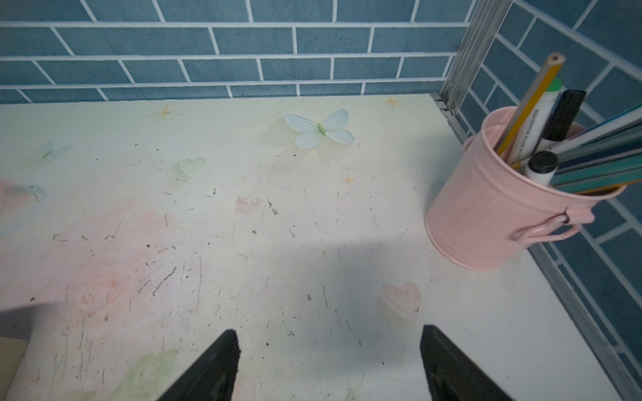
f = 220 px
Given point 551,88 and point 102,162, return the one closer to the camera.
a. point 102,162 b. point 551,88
b.
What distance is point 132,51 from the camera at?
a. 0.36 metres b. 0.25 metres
a.
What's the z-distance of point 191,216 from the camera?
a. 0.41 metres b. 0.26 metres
b.
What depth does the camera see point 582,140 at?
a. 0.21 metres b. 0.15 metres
b.
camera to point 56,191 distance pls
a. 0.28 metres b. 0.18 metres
a.
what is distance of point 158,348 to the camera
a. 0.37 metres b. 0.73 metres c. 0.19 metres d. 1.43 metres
c.
